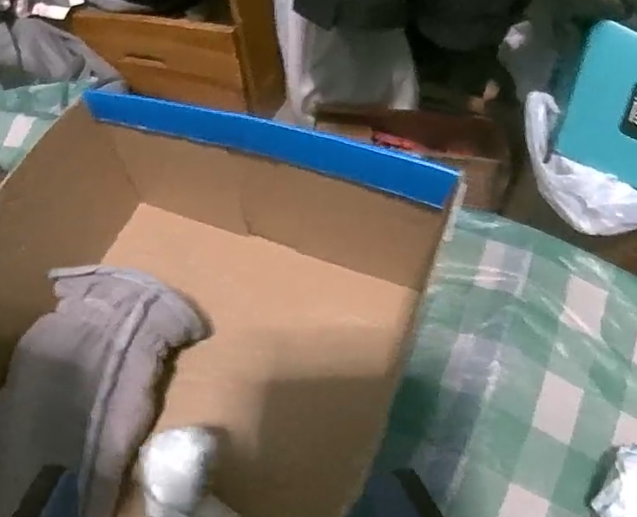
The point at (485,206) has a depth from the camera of 27.3 in.
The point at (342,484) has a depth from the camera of 10.6 in.
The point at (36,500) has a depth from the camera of 3.3 in.
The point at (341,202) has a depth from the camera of 11.2 in.
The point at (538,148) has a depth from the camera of 18.3 in.
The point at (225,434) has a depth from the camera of 11.3 in.
